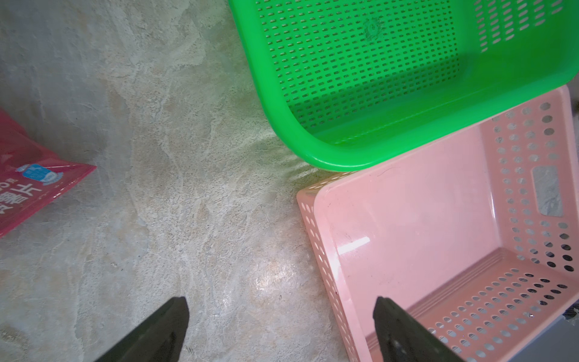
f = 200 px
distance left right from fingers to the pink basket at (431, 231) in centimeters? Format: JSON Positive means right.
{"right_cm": 21.3}
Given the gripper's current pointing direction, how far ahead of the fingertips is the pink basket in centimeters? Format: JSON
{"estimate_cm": 16.9}
